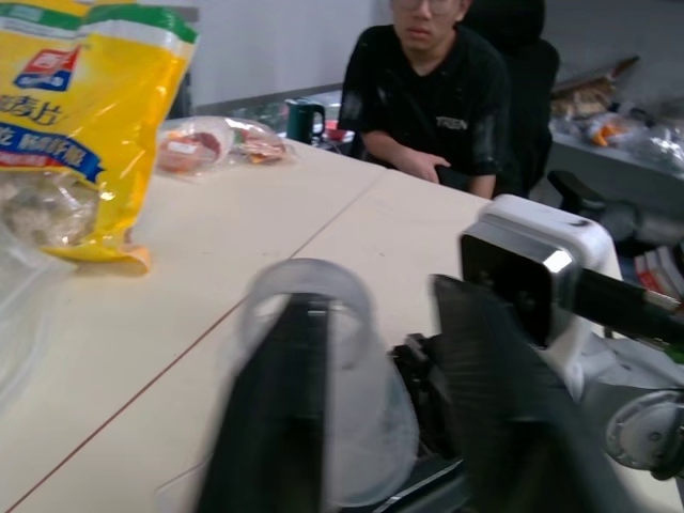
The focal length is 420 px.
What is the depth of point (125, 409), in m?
0.289
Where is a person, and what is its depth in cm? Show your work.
Location: (438, 87)
Edge pixels: (348, 61), (508, 108)
Size in pixels = √((508 - 348)² + (108 - 61)²) = 167 px
Real size ≈ 41.8 cm
Distance from the camera = focal length × real size / size in pixels = 420 × 41.8 / 167 = 105.1 cm
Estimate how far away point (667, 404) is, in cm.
20.2
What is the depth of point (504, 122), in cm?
103.4
